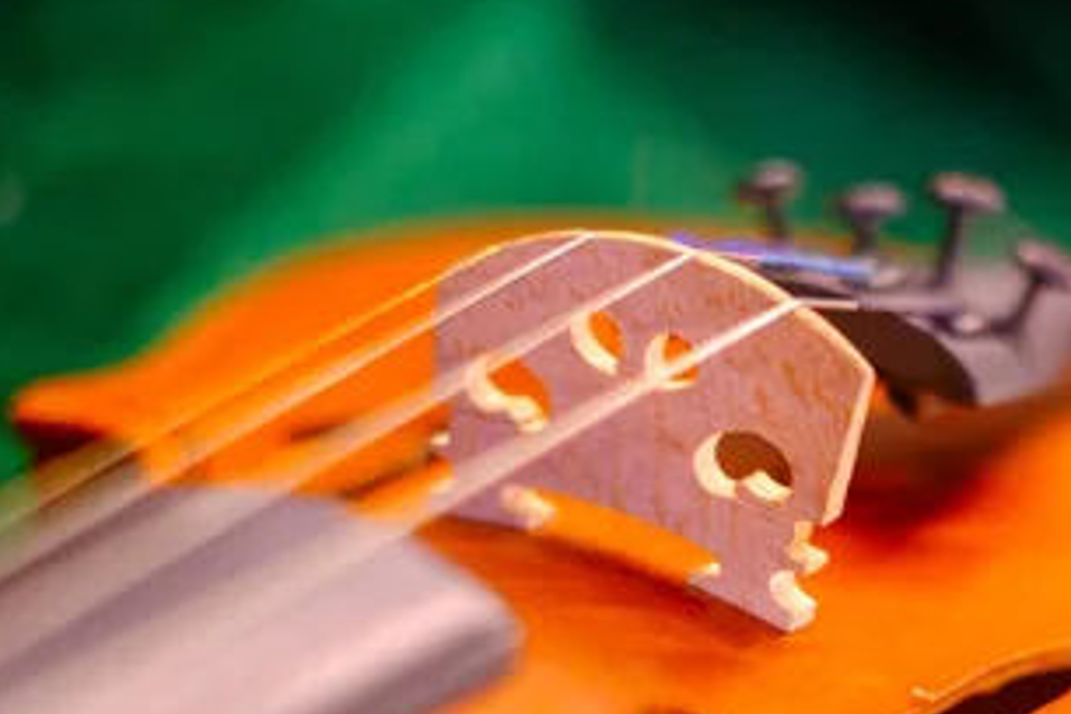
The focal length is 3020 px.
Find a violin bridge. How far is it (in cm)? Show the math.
Location: (663, 411)
Endpoints: (442, 299), (845, 495)
Size in the image = √((845 − 442)² + (495 − 299)²) = 448 px
Physical size ≈ 3.9 cm
Depth = focal length × physical size ÷ size in the image = 3020 × 3.9 ÷ 448 = 26.3 cm
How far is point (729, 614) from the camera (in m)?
0.266
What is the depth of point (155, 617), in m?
0.226
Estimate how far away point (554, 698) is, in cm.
24.8
